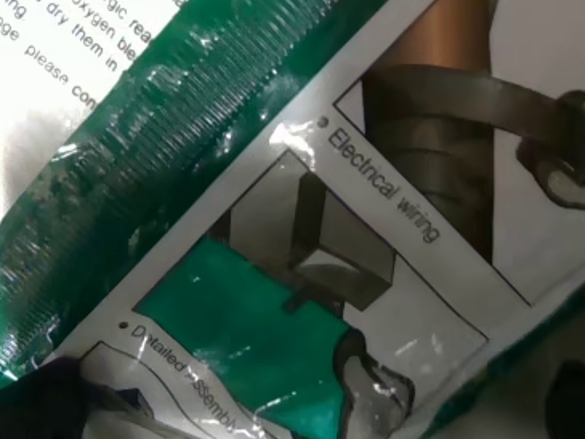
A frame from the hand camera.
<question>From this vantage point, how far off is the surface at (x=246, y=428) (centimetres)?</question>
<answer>10.3 centimetres</answer>
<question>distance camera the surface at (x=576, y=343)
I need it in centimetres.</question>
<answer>10.3 centimetres</answer>
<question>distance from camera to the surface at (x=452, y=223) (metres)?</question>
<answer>0.093 metres</answer>
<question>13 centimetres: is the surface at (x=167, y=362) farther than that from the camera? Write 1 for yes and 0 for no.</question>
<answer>0</answer>
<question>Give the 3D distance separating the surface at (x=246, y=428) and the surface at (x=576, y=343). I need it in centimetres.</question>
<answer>6.8 centimetres</answer>
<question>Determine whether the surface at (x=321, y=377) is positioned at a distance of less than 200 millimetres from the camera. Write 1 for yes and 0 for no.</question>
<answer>1</answer>
